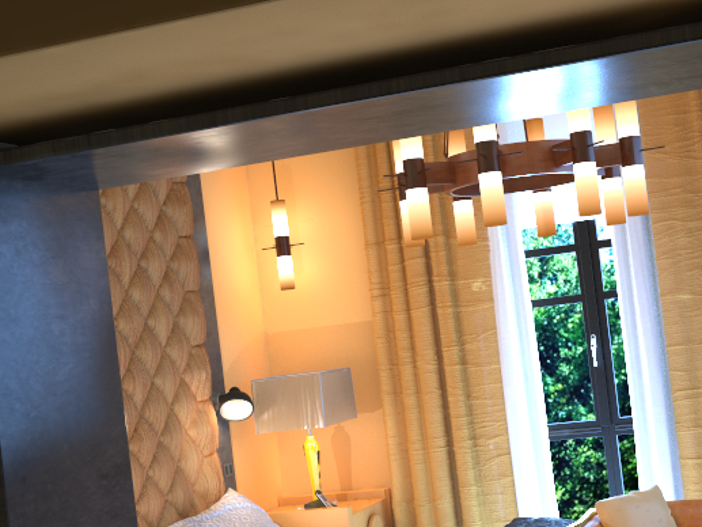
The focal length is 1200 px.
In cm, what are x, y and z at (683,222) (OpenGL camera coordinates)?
(180, 23, -642)

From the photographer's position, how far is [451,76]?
2644mm

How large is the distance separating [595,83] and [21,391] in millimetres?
1639

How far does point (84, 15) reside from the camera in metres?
2.33

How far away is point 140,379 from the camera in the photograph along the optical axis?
5.88m

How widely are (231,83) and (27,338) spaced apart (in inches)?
36.3

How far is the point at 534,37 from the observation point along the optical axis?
2.67 metres

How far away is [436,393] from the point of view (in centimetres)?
684

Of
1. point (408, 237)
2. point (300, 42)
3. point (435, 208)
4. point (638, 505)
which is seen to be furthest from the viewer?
point (435, 208)

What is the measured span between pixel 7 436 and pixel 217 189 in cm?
417

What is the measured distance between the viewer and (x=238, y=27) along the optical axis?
7.71 ft

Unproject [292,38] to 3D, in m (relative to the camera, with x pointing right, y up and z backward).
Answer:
(-0.12, 0.45, -2.47)

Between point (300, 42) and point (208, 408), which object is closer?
point (300, 42)

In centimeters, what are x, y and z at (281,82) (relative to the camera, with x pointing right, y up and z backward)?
(-16, 42, -286)

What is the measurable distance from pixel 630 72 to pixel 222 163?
1207 millimetres

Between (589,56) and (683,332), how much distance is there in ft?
13.7

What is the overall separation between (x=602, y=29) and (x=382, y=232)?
443cm

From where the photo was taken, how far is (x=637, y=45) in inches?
98.4

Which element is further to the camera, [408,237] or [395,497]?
[395,497]

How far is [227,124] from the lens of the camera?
284 cm

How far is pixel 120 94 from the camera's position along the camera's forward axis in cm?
281

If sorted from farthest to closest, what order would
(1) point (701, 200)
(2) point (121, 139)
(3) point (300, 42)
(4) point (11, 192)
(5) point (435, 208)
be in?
(5) point (435, 208)
(1) point (701, 200)
(4) point (11, 192)
(2) point (121, 139)
(3) point (300, 42)
